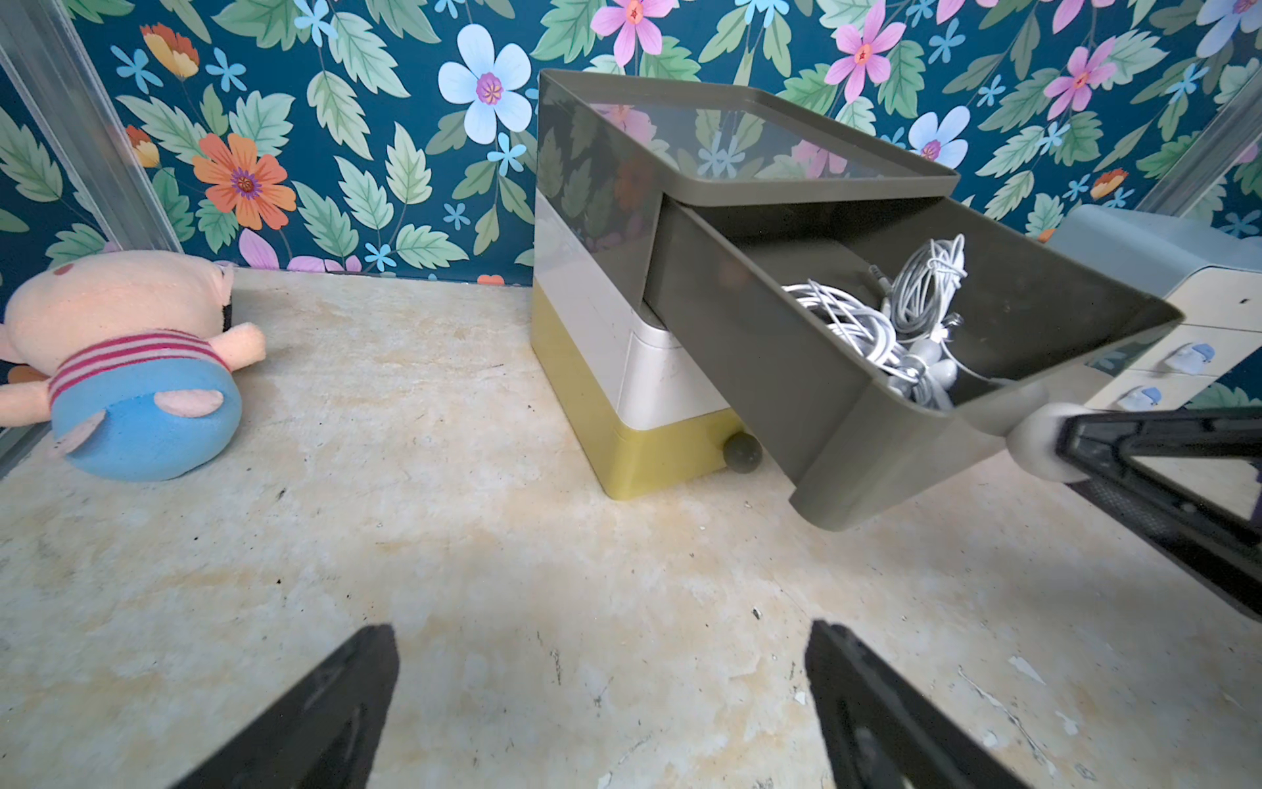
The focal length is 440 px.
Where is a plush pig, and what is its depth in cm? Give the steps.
Pixel: (116, 321)
Opposite edges: (132, 252), (132, 480)
Apparent size = 480 - 252 = 228 px
Actual size ≈ 14.7 cm
Depth = focal length · actual size / apparent size = 440 · 14.7 / 228 = 28.4 cm
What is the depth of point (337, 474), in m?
0.31
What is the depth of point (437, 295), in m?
0.48
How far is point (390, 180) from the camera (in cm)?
46.5
